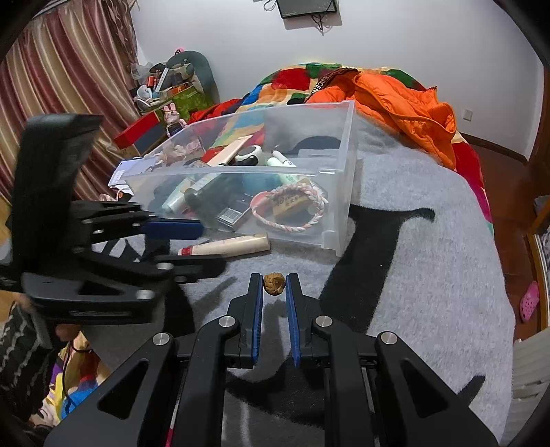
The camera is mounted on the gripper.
(1) If I drew a straight line from pixel column 306, row 131 to pixel column 245, row 320, how long would it be?
a: 15.7 centimetres b: 24.1 centimetres
Solution: b
(2) Estimate the camera's range to pixel column 245, row 320.
a: 1.9 centimetres b: 4.0 centimetres c: 16.5 centimetres d: 8.1 centimetres
Solution: d
(3) What's the depth to pixel column 122, row 157?
a: 147.5 centimetres b: 594.3 centimetres c: 296.1 centimetres d: 73.5 centimetres
Solution: a
(4) What's the camera depth reading for pixel column 158, row 175?
a: 11.5 centimetres b: 17.4 centimetres
Solution: b
(5) how far between pixel column 158, row 107 and pixel column 195, row 56
a: 38.9 centimetres b: 56.6 centimetres c: 26.7 centimetres d: 18.4 centimetres
Solution: b
(6) Which sits closer to the camera, pixel column 195, row 56 or pixel column 306, row 131, in this frame?
a: pixel column 306, row 131 b: pixel column 195, row 56
Solution: a
(7) Let me know the depth of pixel column 389, row 292.
a: 9.0 centimetres b: 12.8 centimetres
Solution: b
